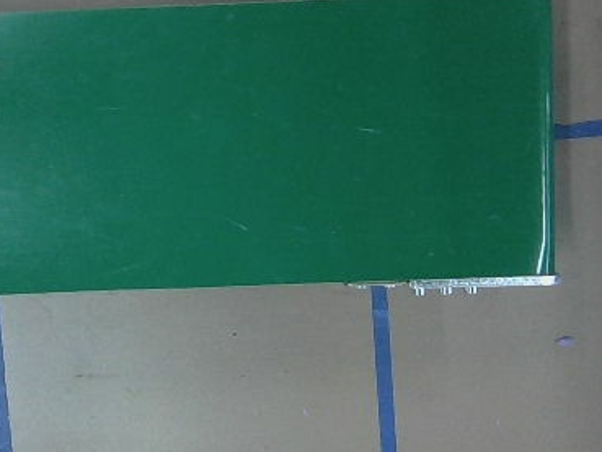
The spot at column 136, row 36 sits 39.5 cm from the camera.
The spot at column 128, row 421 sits 47.0 cm from the camera.
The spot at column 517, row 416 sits 49.0 cm from the camera.
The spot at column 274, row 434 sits 47.7 cm from the camera.
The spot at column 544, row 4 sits 40.9 cm from the camera.
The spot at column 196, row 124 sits 40.1 cm from the camera.
